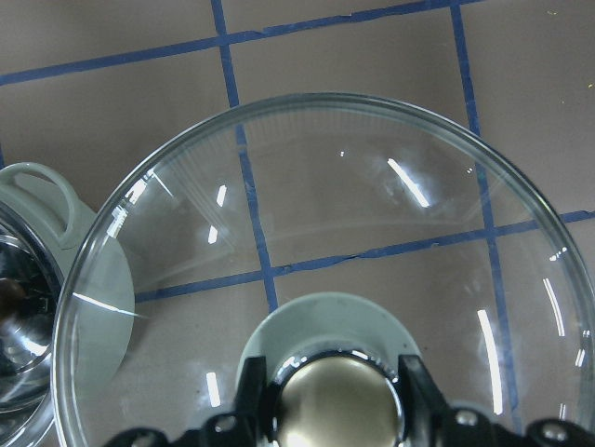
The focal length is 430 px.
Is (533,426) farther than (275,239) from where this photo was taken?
No

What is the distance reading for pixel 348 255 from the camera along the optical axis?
44.1 cm

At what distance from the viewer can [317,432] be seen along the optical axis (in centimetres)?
13.2

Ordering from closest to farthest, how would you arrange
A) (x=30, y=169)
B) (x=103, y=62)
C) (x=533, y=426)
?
1. (x=533, y=426)
2. (x=30, y=169)
3. (x=103, y=62)

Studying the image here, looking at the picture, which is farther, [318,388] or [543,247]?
[543,247]

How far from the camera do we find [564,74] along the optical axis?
0.436 meters

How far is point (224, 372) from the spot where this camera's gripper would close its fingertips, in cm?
31.2

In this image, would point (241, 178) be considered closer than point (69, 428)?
No

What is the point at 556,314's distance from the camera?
0.670 feet

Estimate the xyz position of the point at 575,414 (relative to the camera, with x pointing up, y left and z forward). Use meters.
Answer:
(-0.090, -0.125, 0.197)

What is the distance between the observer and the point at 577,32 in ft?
1.424

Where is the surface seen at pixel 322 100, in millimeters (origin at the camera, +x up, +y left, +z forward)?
(55, -9, 196)

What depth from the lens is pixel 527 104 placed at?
43.7 centimetres

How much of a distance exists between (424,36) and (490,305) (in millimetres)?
283

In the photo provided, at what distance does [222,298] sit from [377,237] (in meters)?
0.170

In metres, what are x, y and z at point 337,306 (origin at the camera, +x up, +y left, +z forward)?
(-0.032, -0.013, 0.162)

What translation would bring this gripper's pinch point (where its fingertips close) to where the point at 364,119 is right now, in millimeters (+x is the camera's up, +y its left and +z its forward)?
(109, -19, 47)

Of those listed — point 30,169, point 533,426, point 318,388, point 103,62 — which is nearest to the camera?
point 533,426

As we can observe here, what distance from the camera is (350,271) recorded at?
0.441 metres

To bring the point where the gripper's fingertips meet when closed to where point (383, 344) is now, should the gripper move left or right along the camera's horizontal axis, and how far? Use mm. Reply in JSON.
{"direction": "right", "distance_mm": 19}

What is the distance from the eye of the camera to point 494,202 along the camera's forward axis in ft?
1.440

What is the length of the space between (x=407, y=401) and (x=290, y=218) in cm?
30.3

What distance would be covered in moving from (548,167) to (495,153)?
11.74 inches

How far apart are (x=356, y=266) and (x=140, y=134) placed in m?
0.254

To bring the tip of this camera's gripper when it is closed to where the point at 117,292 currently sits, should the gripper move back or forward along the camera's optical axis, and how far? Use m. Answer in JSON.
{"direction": "forward", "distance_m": 0.055}

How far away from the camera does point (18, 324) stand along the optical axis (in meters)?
0.392

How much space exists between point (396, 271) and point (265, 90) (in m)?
0.226
